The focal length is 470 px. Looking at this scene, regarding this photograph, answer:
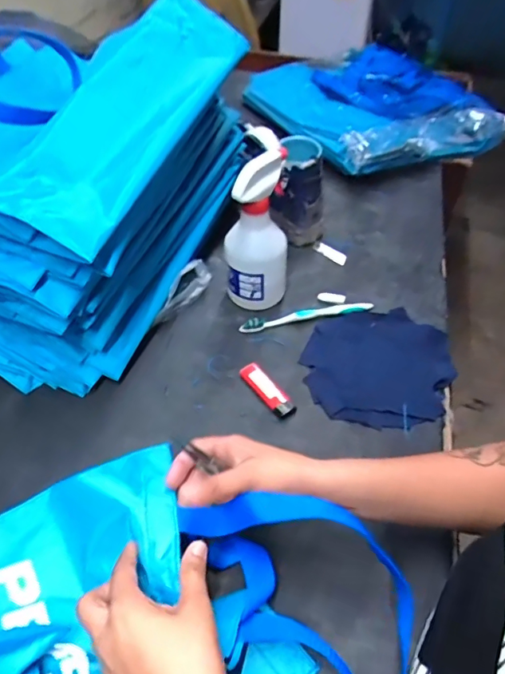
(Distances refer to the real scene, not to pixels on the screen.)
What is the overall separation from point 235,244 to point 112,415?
0.246 metres

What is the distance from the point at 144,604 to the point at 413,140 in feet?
2.683

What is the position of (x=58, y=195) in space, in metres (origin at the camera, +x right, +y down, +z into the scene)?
(-0.175, -0.128, 0.439)

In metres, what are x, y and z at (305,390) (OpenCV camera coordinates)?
(0.063, 0.062, 0.546)

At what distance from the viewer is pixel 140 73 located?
53.7cm

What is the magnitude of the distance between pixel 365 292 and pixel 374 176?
0.277m

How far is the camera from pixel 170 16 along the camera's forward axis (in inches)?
22.26

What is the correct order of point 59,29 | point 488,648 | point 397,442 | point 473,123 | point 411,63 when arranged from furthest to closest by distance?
point 59,29 → point 411,63 → point 473,123 → point 397,442 → point 488,648

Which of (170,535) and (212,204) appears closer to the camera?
(170,535)

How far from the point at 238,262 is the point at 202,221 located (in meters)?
0.131

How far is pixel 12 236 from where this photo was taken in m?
0.437

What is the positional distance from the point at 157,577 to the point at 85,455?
0.657ft

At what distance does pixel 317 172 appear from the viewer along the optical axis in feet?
2.237

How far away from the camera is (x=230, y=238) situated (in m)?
0.578

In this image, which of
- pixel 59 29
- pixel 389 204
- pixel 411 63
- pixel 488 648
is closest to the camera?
pixel 488 648

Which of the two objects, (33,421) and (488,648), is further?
(33,421)

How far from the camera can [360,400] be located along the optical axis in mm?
528

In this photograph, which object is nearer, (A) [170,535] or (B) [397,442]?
(A) [170,535]

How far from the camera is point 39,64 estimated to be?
716mm

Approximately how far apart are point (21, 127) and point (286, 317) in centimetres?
38.5

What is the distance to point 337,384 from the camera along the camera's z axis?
0.545 meters

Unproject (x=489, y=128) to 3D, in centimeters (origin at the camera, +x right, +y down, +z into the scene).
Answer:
(44.8, -39.4, 88.8)

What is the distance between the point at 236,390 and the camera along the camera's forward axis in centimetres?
54.6
